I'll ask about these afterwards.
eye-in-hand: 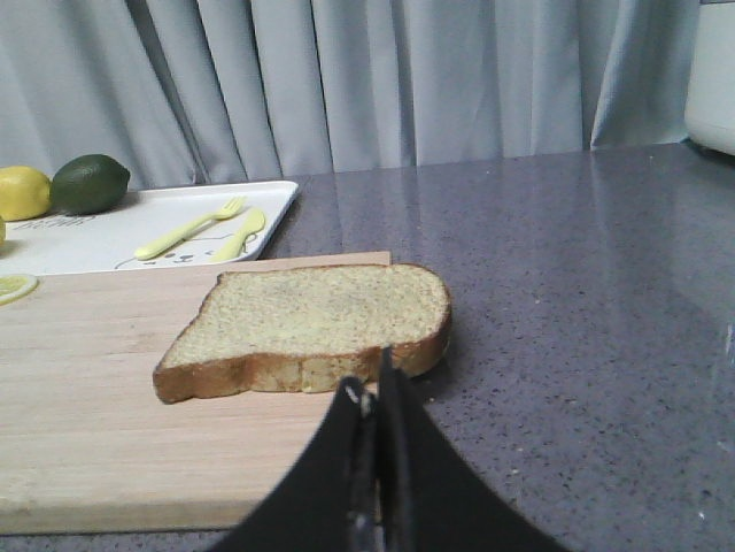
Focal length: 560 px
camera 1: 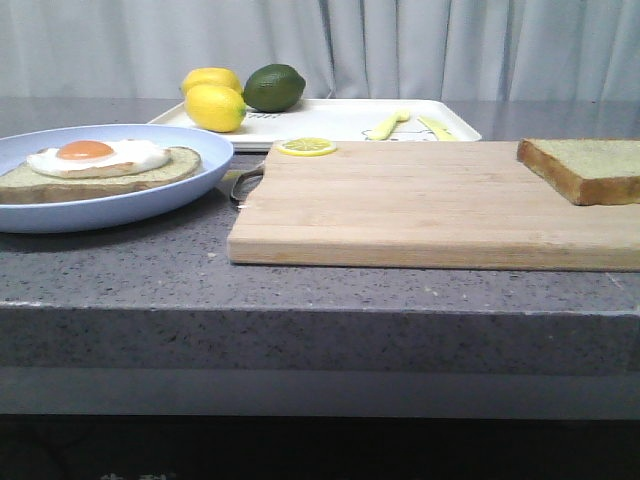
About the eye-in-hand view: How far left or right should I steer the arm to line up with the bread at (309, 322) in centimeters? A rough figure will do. 3 cm to the left.
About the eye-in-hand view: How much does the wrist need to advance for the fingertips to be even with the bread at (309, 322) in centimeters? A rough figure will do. 17 cm.
